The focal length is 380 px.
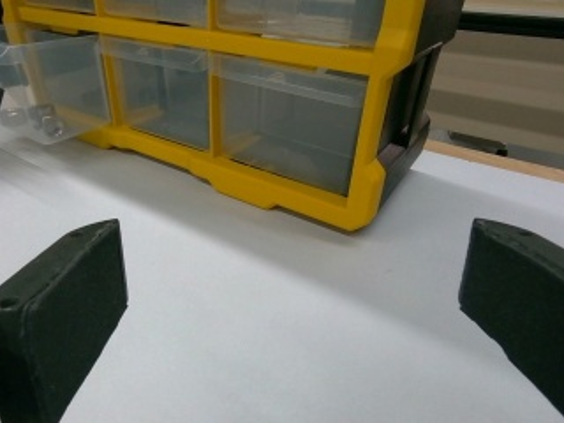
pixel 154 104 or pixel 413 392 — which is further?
pixel 154 104

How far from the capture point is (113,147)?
0.375 metres

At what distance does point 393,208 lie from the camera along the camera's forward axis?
308mm

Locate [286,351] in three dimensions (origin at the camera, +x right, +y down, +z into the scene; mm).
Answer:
(2, 68, 185)

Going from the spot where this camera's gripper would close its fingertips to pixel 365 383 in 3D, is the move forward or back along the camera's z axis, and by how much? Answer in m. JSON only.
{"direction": "forward", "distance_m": 0.061}

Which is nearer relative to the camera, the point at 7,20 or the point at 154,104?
the point at 154,104

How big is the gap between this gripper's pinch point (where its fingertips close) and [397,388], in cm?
10.6

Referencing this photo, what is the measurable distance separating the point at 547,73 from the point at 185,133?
124.9 cm

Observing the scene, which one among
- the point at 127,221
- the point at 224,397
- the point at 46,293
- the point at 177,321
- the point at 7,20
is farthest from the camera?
the point at 7,20

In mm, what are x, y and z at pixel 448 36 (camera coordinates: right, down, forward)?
(121, -128, 285)

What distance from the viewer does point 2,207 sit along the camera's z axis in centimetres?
27.2

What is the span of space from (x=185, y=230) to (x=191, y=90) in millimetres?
116

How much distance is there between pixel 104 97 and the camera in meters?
0.345

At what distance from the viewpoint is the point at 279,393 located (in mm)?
166

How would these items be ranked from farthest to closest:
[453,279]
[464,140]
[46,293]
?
[464,140] > [453,279] > [46,293]

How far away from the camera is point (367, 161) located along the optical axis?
237 mm

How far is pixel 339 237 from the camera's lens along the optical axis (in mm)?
270

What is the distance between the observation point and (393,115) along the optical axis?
25.4 centimetres

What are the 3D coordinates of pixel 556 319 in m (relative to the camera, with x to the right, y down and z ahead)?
(0.050, 0.020, 0.073)

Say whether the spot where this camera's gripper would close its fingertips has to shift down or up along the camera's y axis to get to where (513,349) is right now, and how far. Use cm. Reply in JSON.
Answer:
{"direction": "down", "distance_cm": 2.3}

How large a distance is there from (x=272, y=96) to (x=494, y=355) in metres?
0.201

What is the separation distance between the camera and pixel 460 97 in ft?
4.304

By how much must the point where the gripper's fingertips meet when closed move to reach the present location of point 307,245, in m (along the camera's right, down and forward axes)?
(0.014, 0.017, 0.146)

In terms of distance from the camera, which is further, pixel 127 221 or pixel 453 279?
pixel 127 221

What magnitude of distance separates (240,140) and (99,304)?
0.230 m

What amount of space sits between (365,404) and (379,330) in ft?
0.144

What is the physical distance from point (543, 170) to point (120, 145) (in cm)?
45.2
